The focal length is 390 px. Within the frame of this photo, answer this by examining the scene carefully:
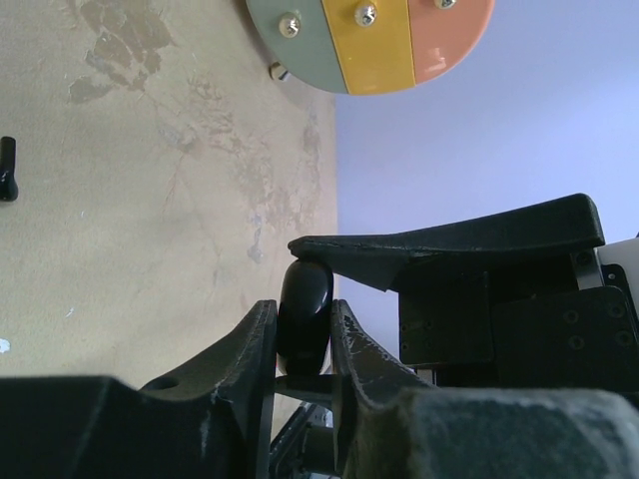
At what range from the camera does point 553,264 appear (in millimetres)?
173

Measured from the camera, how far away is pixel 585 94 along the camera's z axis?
2.196 feet

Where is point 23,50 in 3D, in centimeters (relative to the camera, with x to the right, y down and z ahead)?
(-15.7, -10.0, 20.1)

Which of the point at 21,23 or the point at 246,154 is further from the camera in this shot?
the point at 246,154

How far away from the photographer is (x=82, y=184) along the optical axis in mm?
234

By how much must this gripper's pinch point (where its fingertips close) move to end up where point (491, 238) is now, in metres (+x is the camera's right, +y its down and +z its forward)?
(0.077, -0.027, 0.012)

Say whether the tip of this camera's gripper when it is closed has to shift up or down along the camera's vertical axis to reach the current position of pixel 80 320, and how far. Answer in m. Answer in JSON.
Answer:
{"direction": "down", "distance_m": 0.022}

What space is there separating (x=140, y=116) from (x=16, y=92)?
0.085 m

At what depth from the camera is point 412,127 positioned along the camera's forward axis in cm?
74.6

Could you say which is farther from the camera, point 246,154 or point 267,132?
point 267,132

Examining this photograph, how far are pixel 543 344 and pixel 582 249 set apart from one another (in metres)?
0.040

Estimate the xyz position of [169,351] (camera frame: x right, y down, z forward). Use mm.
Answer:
(-124, 87, 309)

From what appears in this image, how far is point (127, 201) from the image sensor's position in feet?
0.877

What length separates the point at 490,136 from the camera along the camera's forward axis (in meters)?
0.713

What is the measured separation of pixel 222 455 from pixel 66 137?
0.229 meters

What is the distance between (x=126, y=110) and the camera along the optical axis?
26.6cm

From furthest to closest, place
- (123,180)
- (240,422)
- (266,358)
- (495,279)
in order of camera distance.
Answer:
1. (123,180)
2. (495,279)
3. (266,358)
4. (240,422)

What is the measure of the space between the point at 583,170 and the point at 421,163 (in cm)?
28.2

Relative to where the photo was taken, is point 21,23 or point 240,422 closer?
point 240,422

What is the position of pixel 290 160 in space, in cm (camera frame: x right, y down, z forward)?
(-4.8, -11.6, 54.5)

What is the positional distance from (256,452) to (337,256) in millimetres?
84

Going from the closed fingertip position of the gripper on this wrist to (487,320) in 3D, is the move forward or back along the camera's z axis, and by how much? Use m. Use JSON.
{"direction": "forward", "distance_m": 0.022}

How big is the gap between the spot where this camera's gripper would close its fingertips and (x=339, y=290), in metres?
0.679

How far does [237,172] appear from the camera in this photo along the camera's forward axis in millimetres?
408

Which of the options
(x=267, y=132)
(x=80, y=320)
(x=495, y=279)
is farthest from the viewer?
(x=267, y=132)

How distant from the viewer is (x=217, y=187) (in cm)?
37.3

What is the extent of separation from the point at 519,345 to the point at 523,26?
728 mm
